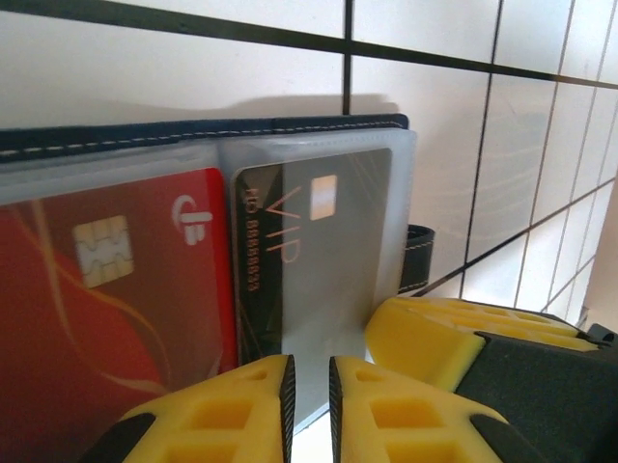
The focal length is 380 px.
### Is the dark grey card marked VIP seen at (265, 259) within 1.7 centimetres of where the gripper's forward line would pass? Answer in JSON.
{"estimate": false}

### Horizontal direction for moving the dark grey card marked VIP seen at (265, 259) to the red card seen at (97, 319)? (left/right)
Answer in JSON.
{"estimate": "left"}

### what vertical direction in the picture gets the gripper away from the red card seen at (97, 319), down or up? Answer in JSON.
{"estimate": "down"}

